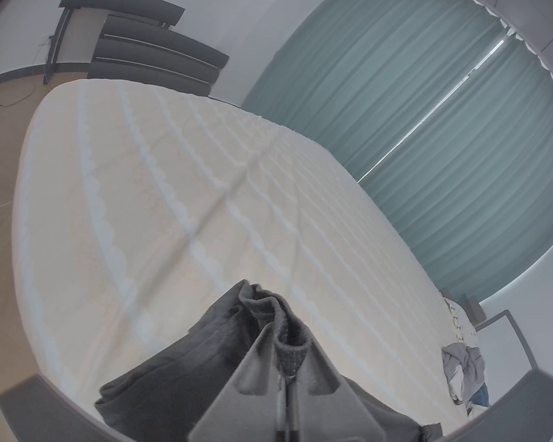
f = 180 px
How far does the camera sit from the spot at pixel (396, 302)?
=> 37.0 centimeters.
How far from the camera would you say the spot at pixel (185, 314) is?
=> I'd estimate 12.4 centimeters.
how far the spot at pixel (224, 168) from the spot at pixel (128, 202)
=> About 16.6 centimeters apart.
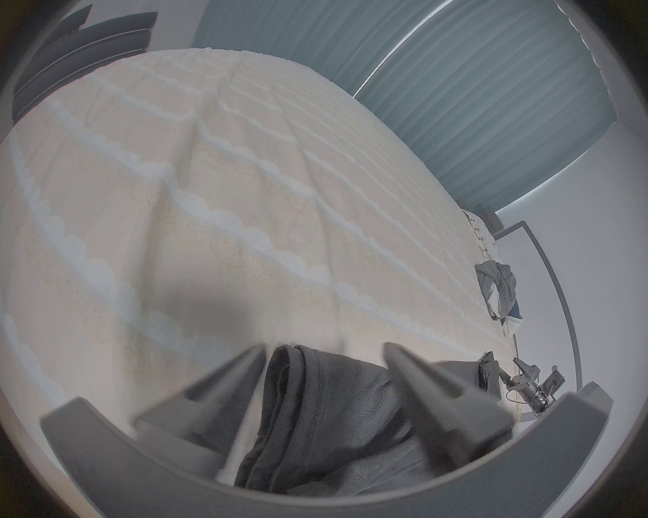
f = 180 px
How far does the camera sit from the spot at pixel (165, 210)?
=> 8.7 centimeters.
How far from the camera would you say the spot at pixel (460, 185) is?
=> I'd estimate 130.4 centimeters.
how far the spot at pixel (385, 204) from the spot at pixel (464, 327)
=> About 28.5 centimeters apart.
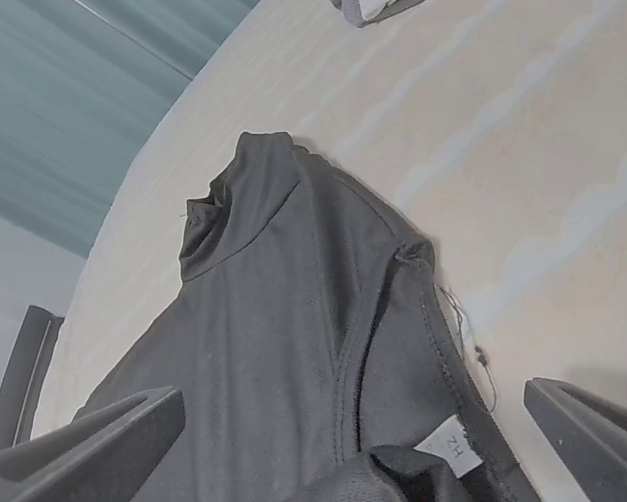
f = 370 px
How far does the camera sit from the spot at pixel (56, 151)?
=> 172.4 centimeters.
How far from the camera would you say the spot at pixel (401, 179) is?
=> I'd estimate 19.7 centimeters.
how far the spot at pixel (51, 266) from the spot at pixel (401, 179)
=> About 275.2 centimeters apart.
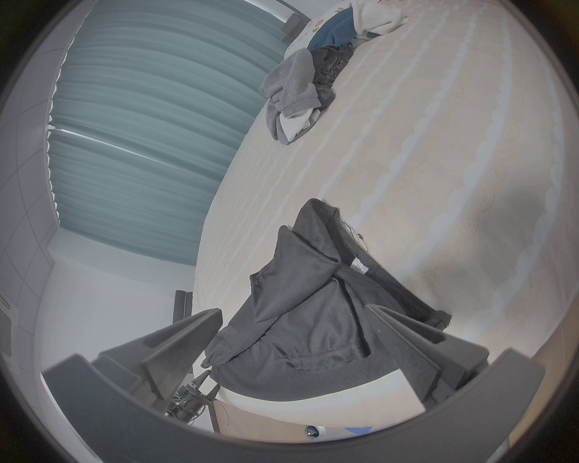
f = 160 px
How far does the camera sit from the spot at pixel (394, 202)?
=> 14.0 centimeters.
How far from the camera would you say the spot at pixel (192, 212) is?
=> I'd estimate 167.4 centimeters.
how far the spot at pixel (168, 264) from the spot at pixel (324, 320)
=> About 280.7 centimeters apart.
